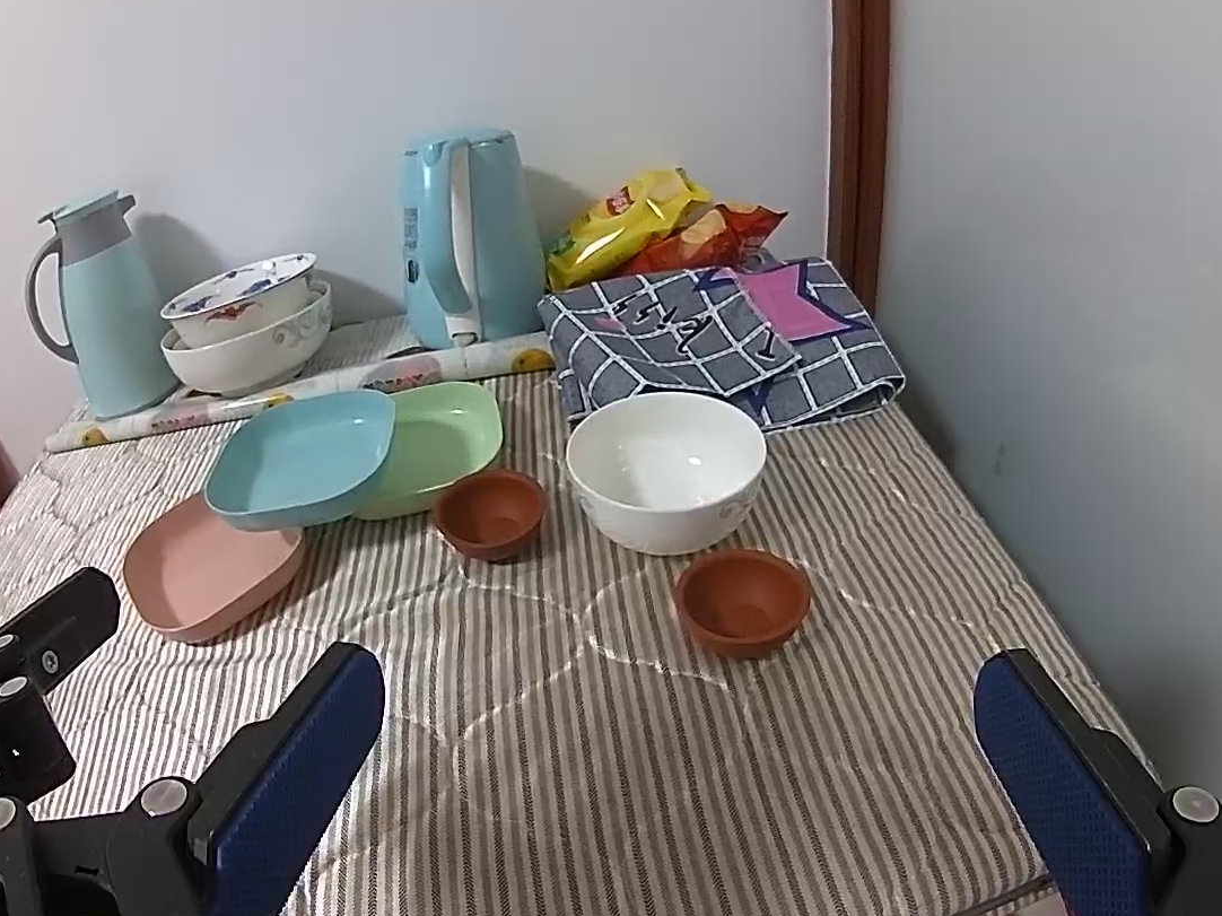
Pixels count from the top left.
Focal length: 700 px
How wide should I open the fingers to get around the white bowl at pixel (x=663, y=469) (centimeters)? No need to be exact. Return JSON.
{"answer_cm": 12}
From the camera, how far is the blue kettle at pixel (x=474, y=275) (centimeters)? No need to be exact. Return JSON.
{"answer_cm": 59}
